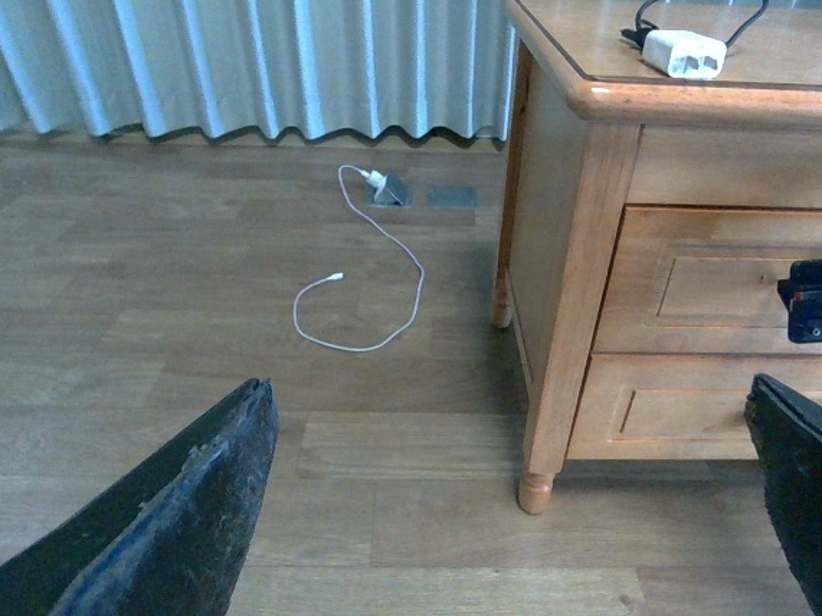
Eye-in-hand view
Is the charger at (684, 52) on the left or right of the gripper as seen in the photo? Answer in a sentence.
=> To reach the charger at (684, 52), the hand has to go right.
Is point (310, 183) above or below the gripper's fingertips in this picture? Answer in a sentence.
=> Point (310, 183) appears above the gripper's fingertips in the picture.
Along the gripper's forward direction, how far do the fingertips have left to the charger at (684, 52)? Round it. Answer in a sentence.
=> To be level with the charger at (684, 52), the gripper must still advance 32 cm.
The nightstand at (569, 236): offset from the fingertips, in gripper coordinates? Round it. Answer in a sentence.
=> The fingertips will meet the nightstand at (569, 236) after a gripper-frame move of 9 cm to the right, 12 cm down and 34 cm forward.
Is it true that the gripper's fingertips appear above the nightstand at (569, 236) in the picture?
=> No.
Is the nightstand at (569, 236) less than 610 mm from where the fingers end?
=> Yes.
